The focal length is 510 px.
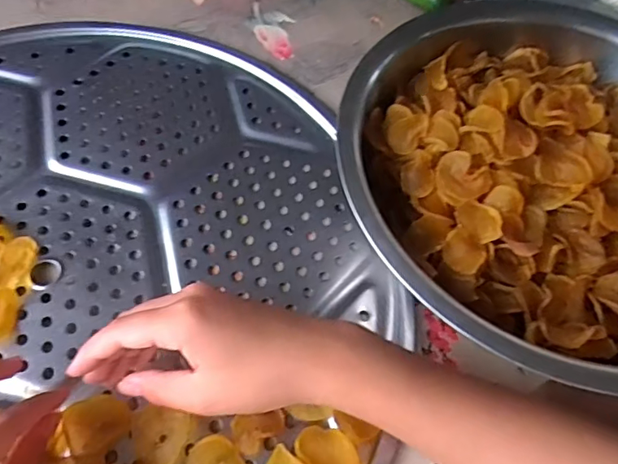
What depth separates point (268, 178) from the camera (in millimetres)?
420

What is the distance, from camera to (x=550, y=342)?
30.7 cm

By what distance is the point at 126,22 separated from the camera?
1.655 ft

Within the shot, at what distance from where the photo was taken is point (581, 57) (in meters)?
0.437

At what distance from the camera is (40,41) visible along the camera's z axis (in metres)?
0.469

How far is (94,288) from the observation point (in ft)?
1.185

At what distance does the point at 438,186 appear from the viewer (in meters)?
0.345

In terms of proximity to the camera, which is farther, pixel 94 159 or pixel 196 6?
pixel 196 6

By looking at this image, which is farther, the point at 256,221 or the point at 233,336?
the point at 256,221

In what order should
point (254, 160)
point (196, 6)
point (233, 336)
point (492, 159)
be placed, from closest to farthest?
point (233, 336) < point (492, 159) < point (254, 160) < point (196, 6)

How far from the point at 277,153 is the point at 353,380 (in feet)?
0.732

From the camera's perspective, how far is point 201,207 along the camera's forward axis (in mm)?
402

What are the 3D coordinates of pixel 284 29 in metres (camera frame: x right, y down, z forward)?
(-0.026, -0.209, 0.510)

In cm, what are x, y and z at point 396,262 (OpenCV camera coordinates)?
(5.0, 1.7, 29.4)

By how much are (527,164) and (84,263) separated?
0.321m

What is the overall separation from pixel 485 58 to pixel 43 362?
0.404 meters

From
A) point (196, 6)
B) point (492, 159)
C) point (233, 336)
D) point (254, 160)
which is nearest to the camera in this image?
point (233, 336)

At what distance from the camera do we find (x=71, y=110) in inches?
16.99

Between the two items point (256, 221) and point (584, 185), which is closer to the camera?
point (584, 185)

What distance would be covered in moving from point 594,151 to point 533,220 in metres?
0.067

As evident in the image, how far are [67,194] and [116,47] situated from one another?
0.552 feet

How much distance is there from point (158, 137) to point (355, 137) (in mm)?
186

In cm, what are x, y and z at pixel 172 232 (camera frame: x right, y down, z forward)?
(-10.5, 0.0, 38.9)
